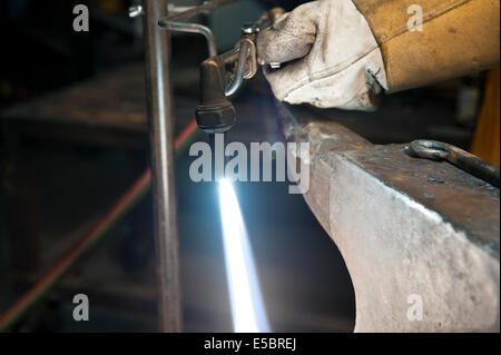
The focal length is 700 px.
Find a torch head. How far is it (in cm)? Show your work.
Position in the image: (214, 99)
Endpoints: (212, 57), (216, 132)
Apparent size = √((216 - 212)² + (132 - 57)²) = 75 px
True size ≈ 8.5 cm
Distance = focal length · true size / apparent size = 700 · 8.5 / 75 = 79.3 cm
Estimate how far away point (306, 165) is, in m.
0.881
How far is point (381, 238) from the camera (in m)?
0.729
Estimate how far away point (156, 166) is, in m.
0.974
